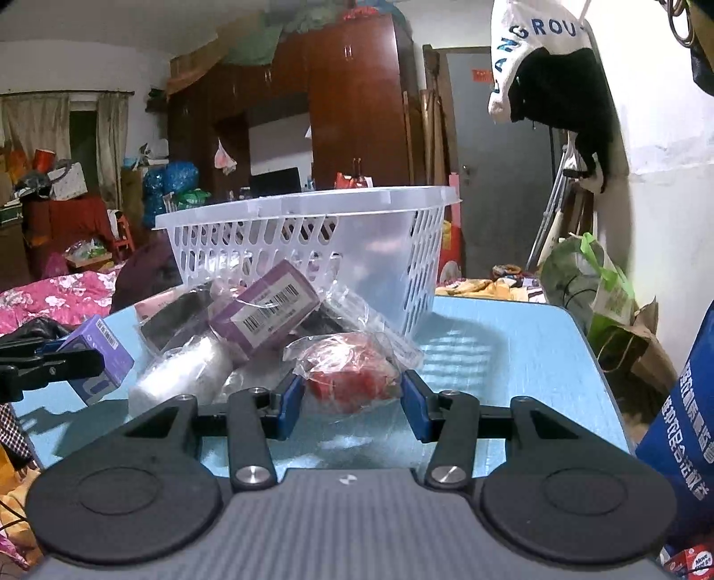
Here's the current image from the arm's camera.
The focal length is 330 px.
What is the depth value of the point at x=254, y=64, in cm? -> I'd estimate 245.0 centimeters.
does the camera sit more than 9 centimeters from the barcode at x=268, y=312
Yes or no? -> yes
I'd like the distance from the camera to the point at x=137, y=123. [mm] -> Roughly 3005 millimeters from the viewpoint.
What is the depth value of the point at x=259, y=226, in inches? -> Approximately 9.2 inches.
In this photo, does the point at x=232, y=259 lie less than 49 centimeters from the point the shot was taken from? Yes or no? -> yes
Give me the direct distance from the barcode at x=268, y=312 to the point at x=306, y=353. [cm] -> I'd say 5.5 centimeters.
